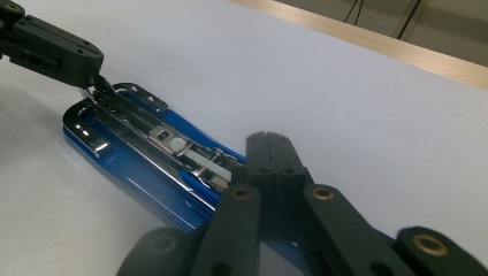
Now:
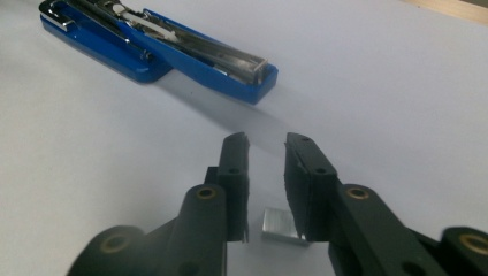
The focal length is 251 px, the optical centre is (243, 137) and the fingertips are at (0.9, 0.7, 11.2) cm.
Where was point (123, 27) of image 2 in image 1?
[188, 178]
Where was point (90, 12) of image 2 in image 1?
[135, 141]
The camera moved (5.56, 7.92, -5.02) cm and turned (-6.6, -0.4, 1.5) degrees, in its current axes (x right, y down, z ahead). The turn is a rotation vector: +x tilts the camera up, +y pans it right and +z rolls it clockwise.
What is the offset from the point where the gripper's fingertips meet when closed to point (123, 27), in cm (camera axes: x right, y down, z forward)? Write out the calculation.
Match in image 1: (188, 178)
Lens distortion: small
Corrected for the turn = (188, 178) rotated by (6.6, 0.4, -1.5) degrees = (191, 150)
Disparity in y = 150 - 27 = 123 px
Pixels from centre = 150 - 137 = 13 px
Depth = (focal length · move down - pixels from centre · move ahead) / disparity = (251 · 7.92 - 13 · (-5.02)) / 123 = (1987.92 - (-65.26)) / 123 = 2053.18 / 123 = 16.7 cm
Right of the camera = (x - centre x) · depth / focal length = (123 - 243) · 16.7 / 251 = -8.0 cm
Down from the camera = (y - centre y) · depth / focal length = (27 - 137) · 16.7 / 251 = -7.3 cm
From the fingertips = (right, down, depth) - fingertips = (-8.0, -7.3, 16.7) - (0.9, 0.7, 11.2) = (-8.9, -8.0, 5.5) cm
Between the fingers? no
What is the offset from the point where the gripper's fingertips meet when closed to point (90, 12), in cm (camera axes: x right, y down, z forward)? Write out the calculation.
Match in image 1: (135, 141)
Lens distortion: small
Corrected for the turn = (135, 141) rotated by (6.6, 0.4, -1.5) degrees = (136, 115)
Disparity in y = 115 - 12 = 103 px
Pixels from centre = 115 - 137 = -22 px
Depth = (focal length · move down - pixels from centre · move ahead) / disparity = (251 · 7.92 - (-22) · (-5.02)) / 103 = (1987.92 - 110.44) / 103 = 1877.48 / 103 = 18.2 cm
Right of the camera ≈ -11.2 cm
Down from the camera ≈ -9.2 cm
From the fingertips = (right, down, depth) - fingertips = (-11.2, -9.2, 18.2) - (0.9, 0.7, 11.2) = (-12.1, -9.9, 7.0) cm
Between the fingers? no
